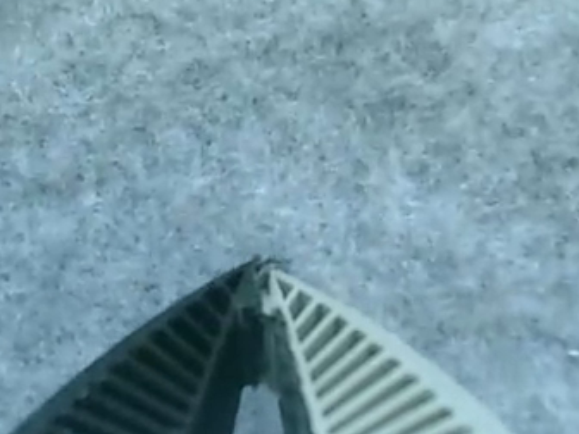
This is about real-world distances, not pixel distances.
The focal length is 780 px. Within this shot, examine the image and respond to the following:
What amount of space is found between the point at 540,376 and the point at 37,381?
0.294 ft

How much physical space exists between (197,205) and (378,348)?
49 millimetres

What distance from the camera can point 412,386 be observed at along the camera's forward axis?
10.1 cm

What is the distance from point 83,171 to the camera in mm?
145

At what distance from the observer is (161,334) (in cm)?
11.4

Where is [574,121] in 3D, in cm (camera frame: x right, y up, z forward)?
(5.0, 1.7, 13.5)

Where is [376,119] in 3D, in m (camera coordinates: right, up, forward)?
(0.016, 0.018, 0.139)

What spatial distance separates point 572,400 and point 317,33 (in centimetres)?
7.8

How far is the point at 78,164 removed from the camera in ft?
0.477

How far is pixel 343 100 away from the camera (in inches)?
5.52

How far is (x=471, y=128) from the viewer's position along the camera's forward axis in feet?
0.451

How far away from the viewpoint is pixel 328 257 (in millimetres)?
140

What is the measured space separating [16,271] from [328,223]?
0.059 m

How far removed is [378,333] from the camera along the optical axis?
112 mm

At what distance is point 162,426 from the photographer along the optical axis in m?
0.098

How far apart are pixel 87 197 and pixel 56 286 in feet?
0.057

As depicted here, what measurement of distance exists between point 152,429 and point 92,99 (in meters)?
0.072

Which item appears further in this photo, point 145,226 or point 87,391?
point 145,226

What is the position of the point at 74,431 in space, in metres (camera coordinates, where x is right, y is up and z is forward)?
(-0.026, -0.025, 0.095)

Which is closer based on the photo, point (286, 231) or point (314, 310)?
point (314, 310)

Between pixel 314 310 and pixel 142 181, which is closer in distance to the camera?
pixel 314 310
